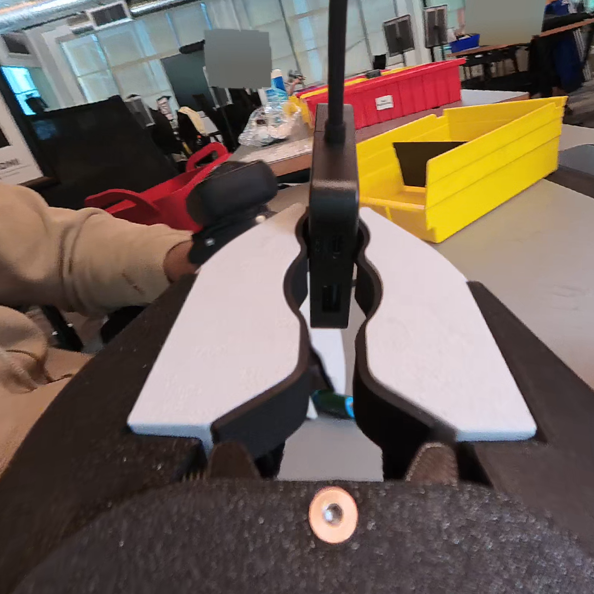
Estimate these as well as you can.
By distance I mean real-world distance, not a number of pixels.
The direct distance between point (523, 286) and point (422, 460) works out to 334 millimetres.
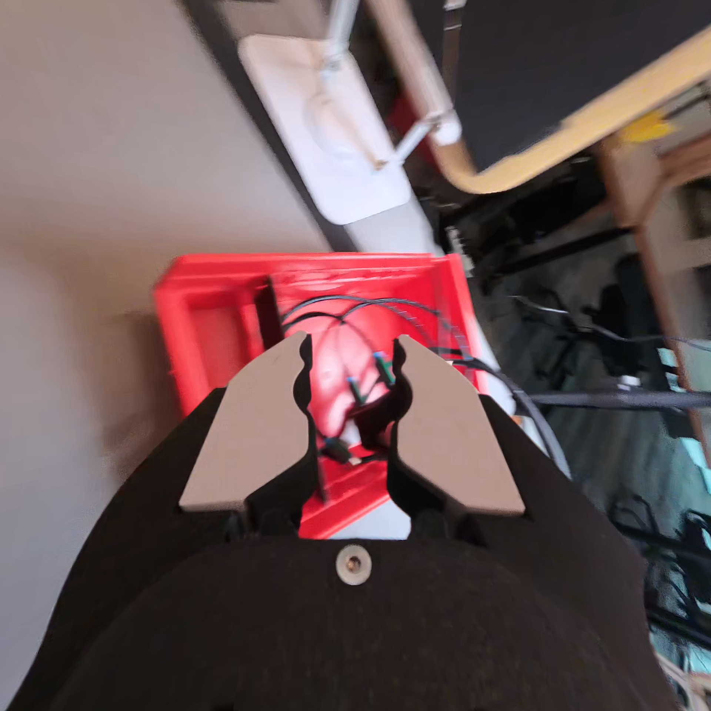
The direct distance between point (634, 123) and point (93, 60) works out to 1688 millimetres.
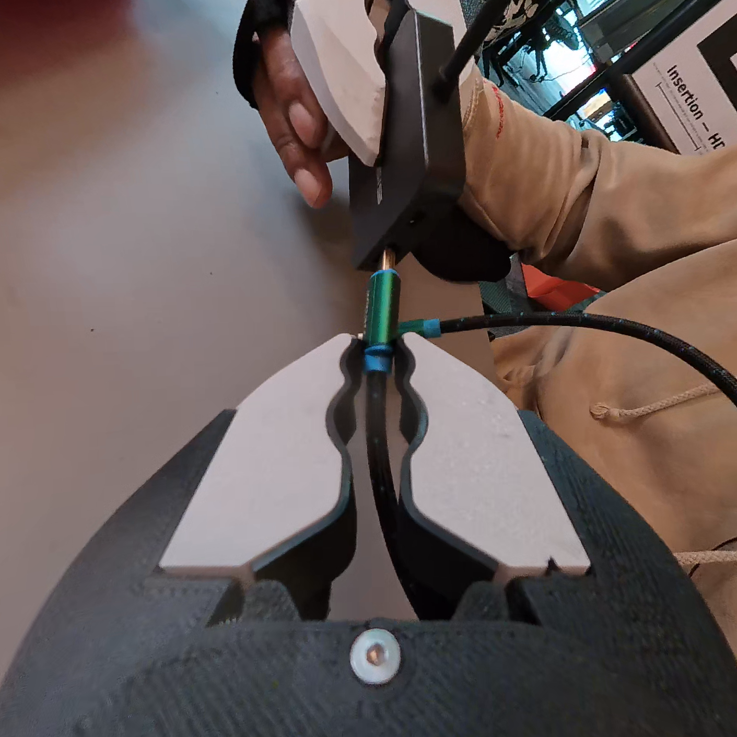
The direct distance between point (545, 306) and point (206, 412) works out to 2095 millimetres.
